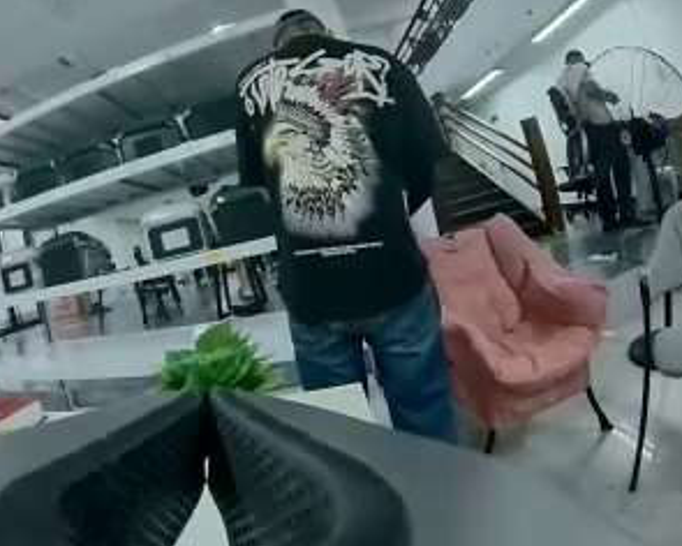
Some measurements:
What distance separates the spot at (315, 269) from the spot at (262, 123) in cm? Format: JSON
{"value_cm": 41}
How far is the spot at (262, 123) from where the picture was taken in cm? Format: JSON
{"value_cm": 86}
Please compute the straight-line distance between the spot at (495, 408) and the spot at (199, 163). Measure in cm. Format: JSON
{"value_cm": 152}
